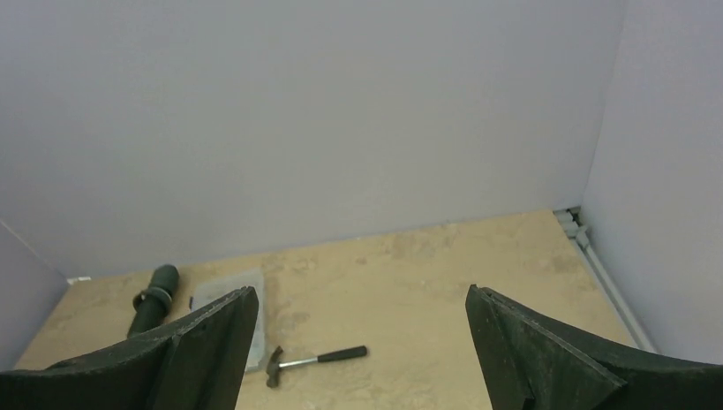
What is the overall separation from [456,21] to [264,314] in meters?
0.590

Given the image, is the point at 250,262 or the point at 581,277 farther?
the point at 250,262

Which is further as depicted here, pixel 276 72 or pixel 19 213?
pixel 19 213

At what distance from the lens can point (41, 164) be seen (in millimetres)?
714

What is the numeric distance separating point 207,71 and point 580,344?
2.120ft

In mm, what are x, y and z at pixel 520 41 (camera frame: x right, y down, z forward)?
(242, -249, 579)

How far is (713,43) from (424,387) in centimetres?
55.6

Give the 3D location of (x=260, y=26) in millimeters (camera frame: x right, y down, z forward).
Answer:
(-147, -260, 564)

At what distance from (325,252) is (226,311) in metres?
0.715

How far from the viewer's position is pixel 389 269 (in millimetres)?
756

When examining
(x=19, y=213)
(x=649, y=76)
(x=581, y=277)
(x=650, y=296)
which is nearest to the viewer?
(x=649, y=76)

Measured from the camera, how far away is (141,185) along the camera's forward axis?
2.449 ft

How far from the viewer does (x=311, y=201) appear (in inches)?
30.60

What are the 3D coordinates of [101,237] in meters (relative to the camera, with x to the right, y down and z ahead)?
(-0.565, 0.070, 0.833)

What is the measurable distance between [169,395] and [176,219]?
0.801 metres

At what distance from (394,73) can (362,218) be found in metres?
0.312

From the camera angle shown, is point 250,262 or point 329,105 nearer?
point 329,105

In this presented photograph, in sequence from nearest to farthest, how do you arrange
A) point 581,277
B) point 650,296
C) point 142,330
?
point 650,296 < point 581,277 < point 142,330

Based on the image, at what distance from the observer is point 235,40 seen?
576mm

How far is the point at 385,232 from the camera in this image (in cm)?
83.4

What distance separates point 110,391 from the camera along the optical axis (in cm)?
6.3

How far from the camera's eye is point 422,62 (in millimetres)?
600

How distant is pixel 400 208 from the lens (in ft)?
2.597
